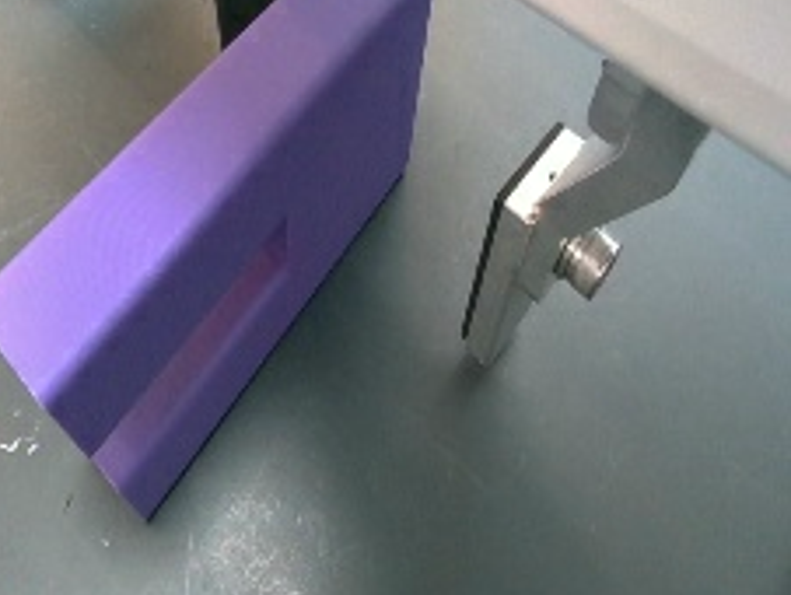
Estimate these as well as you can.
> How long is the purple block please? Tell me briefly.
I'd put the purple block at 9.8 centimetres.
